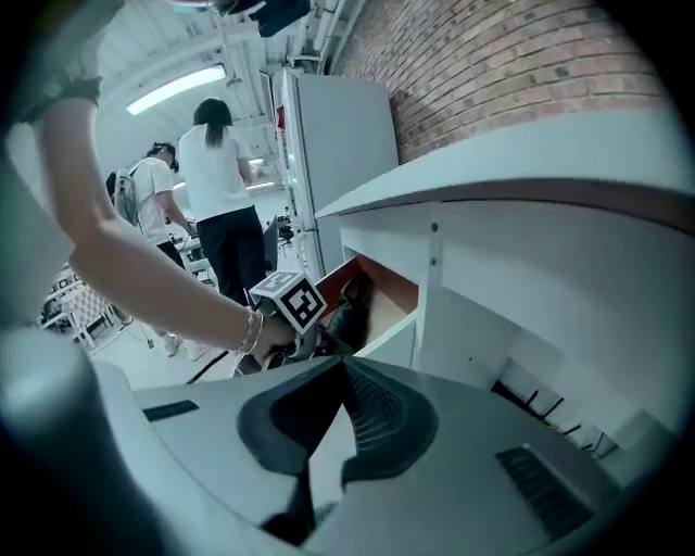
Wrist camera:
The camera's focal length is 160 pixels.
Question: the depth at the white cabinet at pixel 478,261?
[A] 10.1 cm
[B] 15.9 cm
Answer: [A] 10.1 cm

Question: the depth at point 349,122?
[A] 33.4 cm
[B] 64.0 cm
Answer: [B] 64.0 cm

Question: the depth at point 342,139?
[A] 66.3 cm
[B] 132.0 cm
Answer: [A] 66.3 cm

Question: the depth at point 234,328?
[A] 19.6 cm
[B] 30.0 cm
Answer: [A] 19.6 cm

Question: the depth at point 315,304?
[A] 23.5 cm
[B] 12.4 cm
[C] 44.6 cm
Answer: [A] 23.5 cm

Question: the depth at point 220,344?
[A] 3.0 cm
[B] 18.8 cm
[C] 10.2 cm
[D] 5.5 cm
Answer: [B] 18.8 cm

